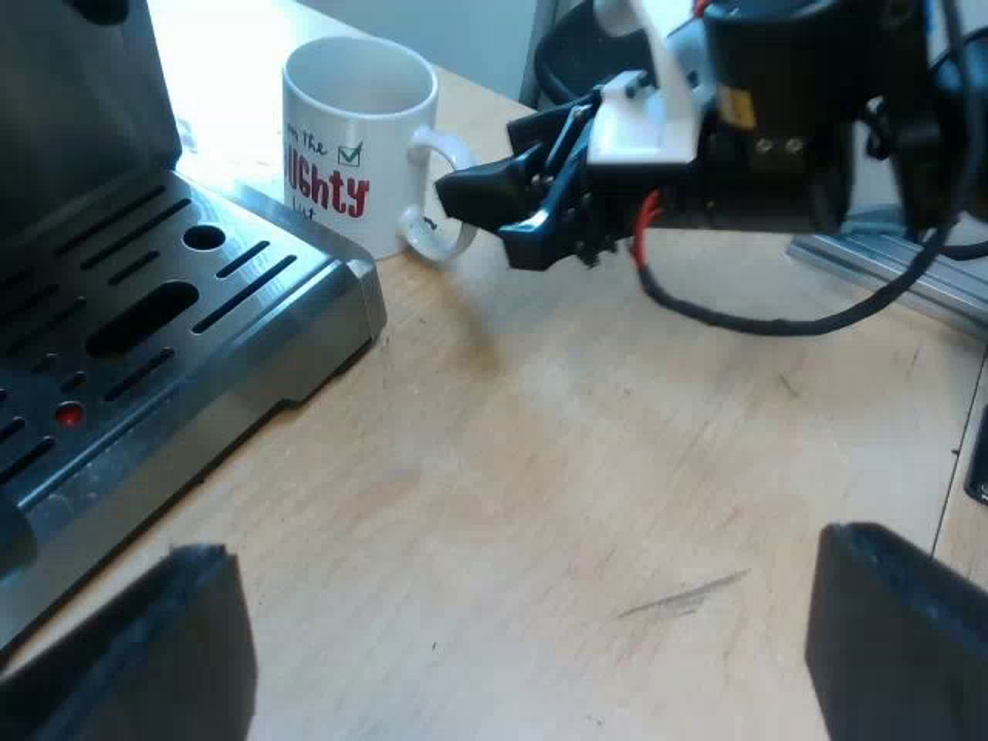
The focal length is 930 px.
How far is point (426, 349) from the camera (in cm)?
49.2
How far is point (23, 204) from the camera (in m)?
0.406
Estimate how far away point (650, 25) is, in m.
0.367
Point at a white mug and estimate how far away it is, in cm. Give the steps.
Location: (362, 96)
Edges: (376, 38), (381, 257)
Size in pixels = √((381 − 376)² + (257 − 38)²) = 219 px
Physical size ≈ 11.8 cm
Distance from the camera = focal length × physical size ÷ size in pixels = 930 × 11.8 ÷ 219 = 50.1 cm
